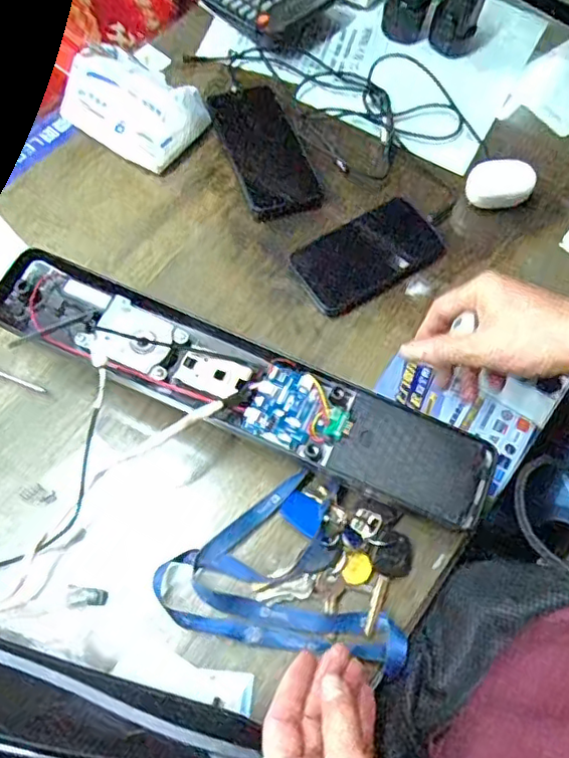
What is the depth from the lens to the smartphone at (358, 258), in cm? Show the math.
Edge pixels: (308, 290), (429, 221)
Physical size across the view ≈ 13.4 cm
Size in pixels = sqrt((429 - 308)^2 + (290 - 221)^2) = 139 px
Focal length ≈ 610 px
Distance from the camera = focal length * physical size / size in pixels = 610 * 13.4 / 139 = 58.8 cm
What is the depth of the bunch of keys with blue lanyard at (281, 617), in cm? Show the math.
Edge pixels: (276, 488), (389, 674)
Physical size across the view ≈ 16.8 cm
Size in pixels = sqrt((389 - 276)^2 + (674 - 488)^2) = 218 px
Distance from the camera = focal length * physical size / size in pixels = 610 * 16.8 / 218 = 47.0 cm
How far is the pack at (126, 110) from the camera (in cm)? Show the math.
Edge pixels: (70, 68), (200, 136)
Physical size across the view ≈ 14.9 cm
Size in pixels = sqrt((200 - 70)^2 + (136 - 68)^2) = 147 px
Distance from the camera = focal length * physical size / size in pixels = 610 * 14.9 / 147 = 61.8 cm
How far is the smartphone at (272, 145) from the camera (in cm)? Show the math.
Edge pixels: (237, 88), (293, 214)
Physical size across the view ≈ 14.4 cm
Size in pixels = sqrt((293 - 237)^2 + (214 - 88)^2) = 138 px
Distance from the camera = focal length * physical size / size in pixels = 610 * 14.4 / 138 = 63.7 cm
